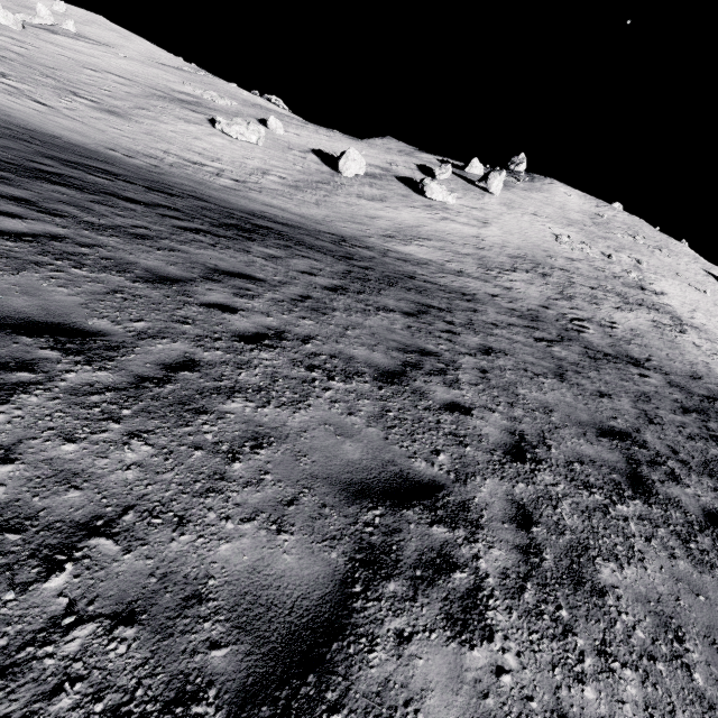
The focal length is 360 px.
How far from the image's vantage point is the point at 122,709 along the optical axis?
1.65 metres

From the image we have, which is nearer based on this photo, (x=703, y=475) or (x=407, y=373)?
(x=407, y=373)

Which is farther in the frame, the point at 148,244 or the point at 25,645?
the point at 148,244

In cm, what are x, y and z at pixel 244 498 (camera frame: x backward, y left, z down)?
(-286, 92, 111)

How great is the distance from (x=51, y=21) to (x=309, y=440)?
5695cm

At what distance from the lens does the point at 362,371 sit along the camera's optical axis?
560 centimetres

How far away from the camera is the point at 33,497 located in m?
2.32

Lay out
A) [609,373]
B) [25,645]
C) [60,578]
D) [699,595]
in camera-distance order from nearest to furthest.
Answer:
[25,645] → [60,578] → [699,595] → [609,373]

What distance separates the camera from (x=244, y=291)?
6.88 metres

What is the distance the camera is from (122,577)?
211 centimetres

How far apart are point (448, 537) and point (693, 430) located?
958 cm

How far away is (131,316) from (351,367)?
10.0ft

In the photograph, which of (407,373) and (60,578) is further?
(407,373)

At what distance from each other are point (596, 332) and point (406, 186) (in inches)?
909

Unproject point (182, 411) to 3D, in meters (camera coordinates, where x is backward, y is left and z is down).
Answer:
(-3.47, 1.71, 0.50)

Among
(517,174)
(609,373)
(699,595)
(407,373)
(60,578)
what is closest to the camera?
(60,578)

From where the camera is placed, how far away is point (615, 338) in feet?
54.2

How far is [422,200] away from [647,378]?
24.1 m

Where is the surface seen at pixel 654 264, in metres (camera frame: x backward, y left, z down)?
(-41.56, -34.22, -10.98)

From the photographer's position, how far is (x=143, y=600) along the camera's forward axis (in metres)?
2.04

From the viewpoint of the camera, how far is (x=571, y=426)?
659 cm

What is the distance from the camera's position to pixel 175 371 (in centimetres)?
396

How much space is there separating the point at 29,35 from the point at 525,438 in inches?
1913
